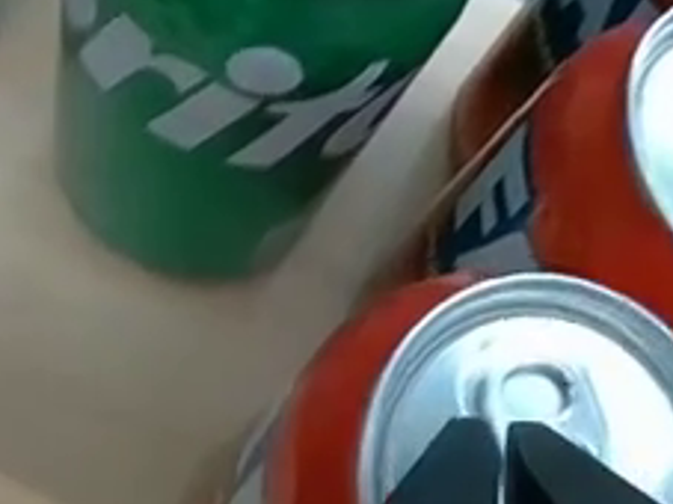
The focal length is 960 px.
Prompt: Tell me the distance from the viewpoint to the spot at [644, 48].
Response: 5.7 inches

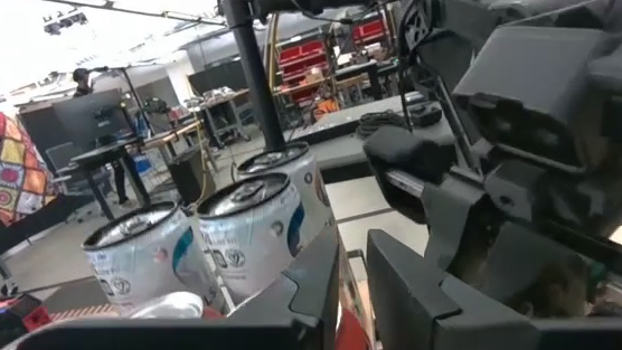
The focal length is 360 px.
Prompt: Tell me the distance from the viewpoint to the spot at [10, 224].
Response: 168.0 inches

